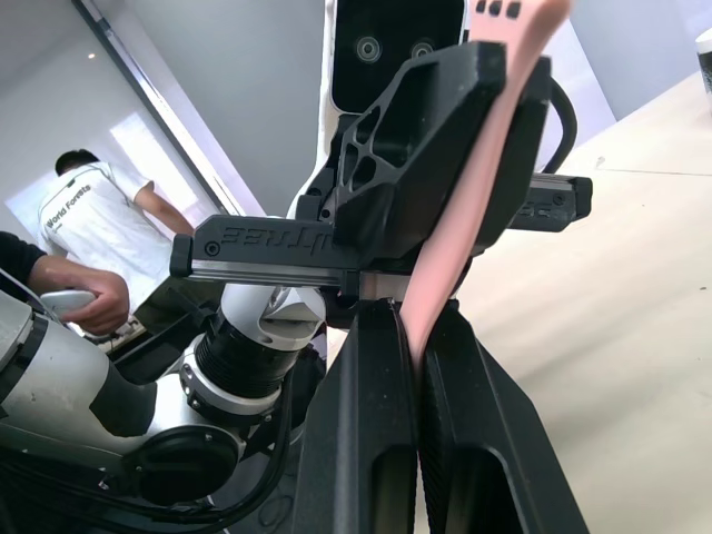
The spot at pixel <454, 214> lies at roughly 0.068 meters from the camera.
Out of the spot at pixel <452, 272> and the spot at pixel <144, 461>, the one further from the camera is the spot at pixel <144, 461>.
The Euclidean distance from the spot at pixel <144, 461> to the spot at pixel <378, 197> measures 0.263 meters.
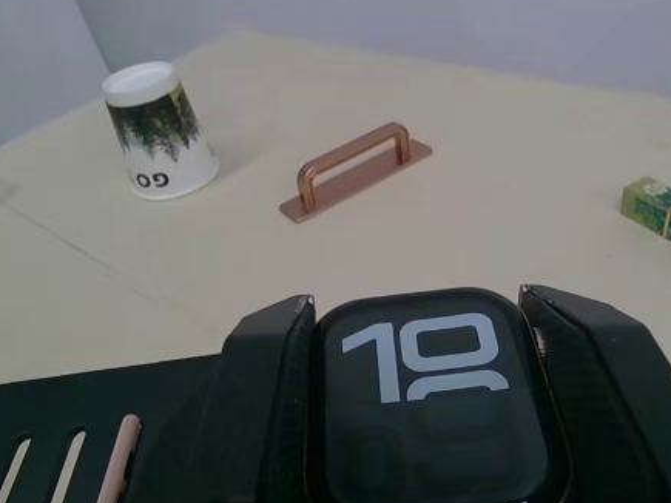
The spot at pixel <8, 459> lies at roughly 0.096 meters from the camera.
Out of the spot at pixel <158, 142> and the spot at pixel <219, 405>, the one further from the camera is the spot at pixel <158, 142>.
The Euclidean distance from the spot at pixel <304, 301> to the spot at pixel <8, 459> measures 0.053 meters.
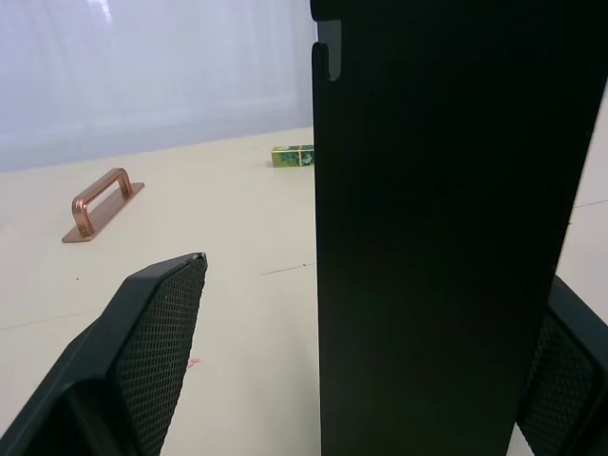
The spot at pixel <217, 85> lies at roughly 0.721 meters from the camera.
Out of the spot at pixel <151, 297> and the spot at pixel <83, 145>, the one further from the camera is the spot at pixel <83, 145>.
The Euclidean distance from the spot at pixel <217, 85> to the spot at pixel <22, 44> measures 0.324 meters.
